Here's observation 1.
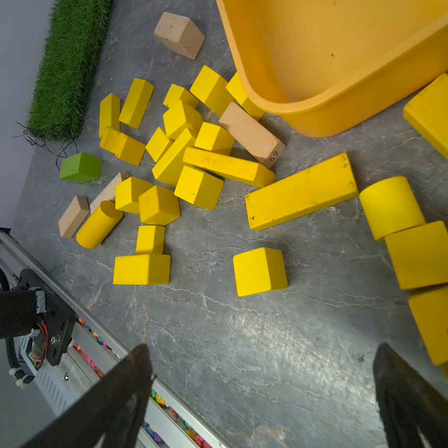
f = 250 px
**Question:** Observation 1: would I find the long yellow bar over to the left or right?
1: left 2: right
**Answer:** 2

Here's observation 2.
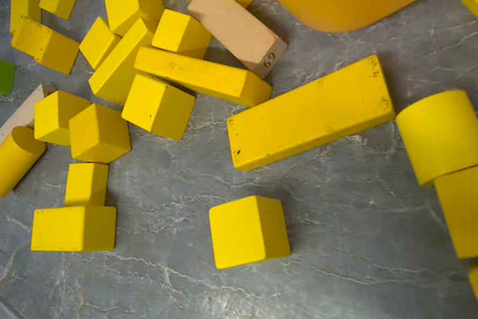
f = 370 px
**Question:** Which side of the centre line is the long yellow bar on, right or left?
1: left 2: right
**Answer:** 2

